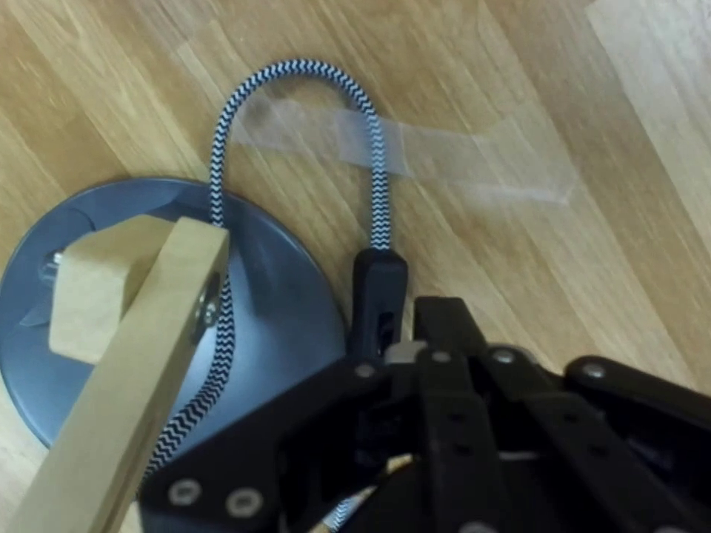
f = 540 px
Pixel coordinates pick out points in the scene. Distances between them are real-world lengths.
distance the spot at x=631, y=104 to the spot at x=635, y=347: 95 mm
measured depth of the spot at x=635, y=347: 221 mm
the spot at x=235, y=59 depth from viewpoint: 195 mm
range to the spot at x=195, y=103: 199 mm
